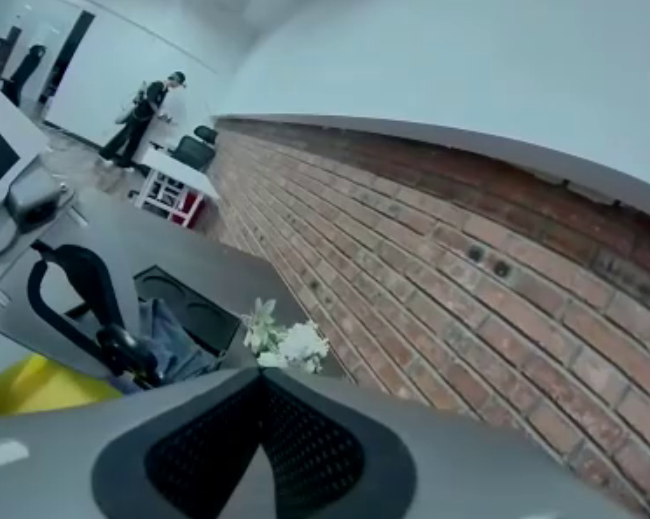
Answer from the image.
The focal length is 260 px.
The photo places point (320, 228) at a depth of 104 cm.
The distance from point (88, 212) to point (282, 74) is 205 cm.
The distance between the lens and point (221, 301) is 63 cm.
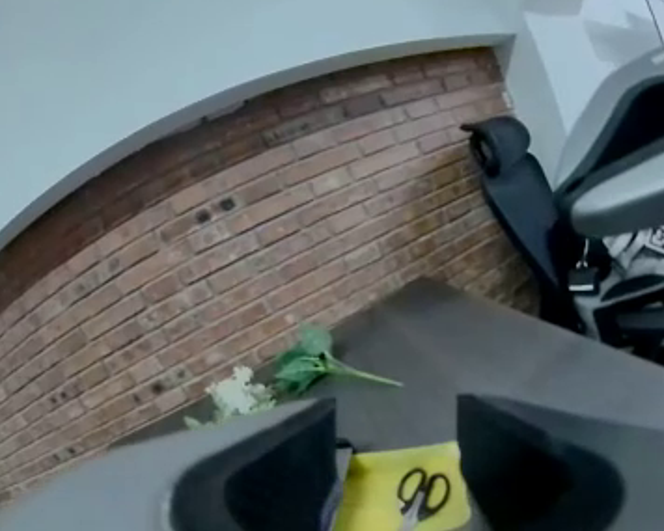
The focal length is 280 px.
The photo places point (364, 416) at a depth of 45 cm.
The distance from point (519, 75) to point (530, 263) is 74 cm.
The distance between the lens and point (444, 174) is 85 cm.
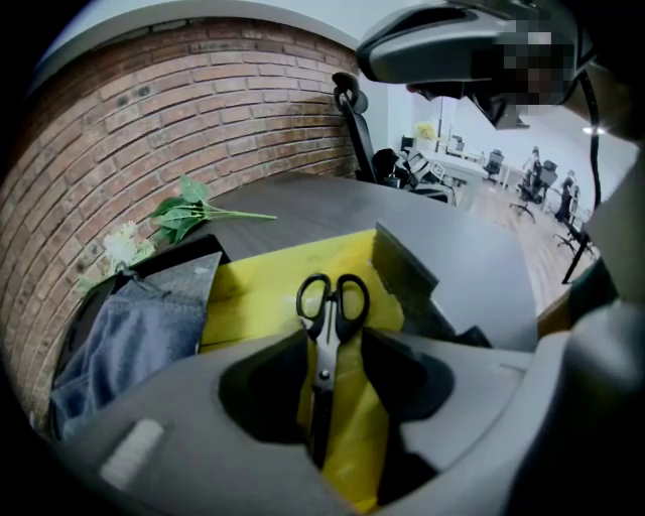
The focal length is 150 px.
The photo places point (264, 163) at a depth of 54 cm.
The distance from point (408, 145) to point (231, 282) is 124 cm.
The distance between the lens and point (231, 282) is 13 cm.
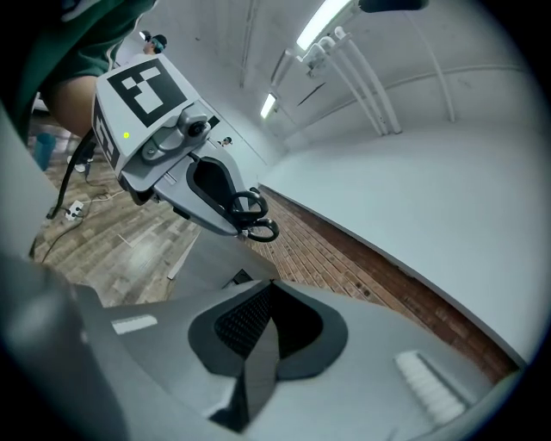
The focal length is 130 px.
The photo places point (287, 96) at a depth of 220 cm.
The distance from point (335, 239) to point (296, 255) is 40 cm.
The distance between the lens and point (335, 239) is 102 cm.
